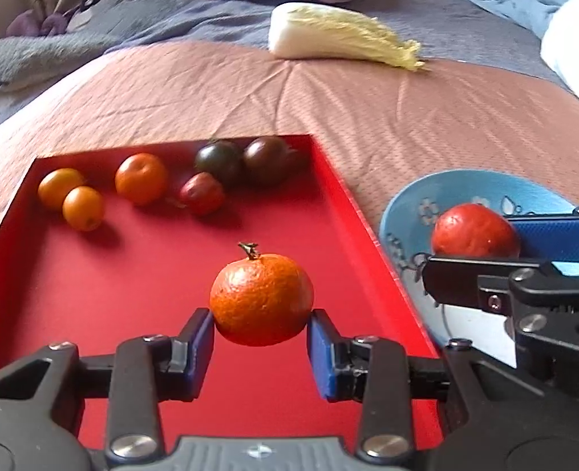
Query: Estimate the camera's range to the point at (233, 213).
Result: around 320 mm
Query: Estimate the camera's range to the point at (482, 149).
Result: around 407 mm
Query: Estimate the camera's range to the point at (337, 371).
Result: around 107 mm
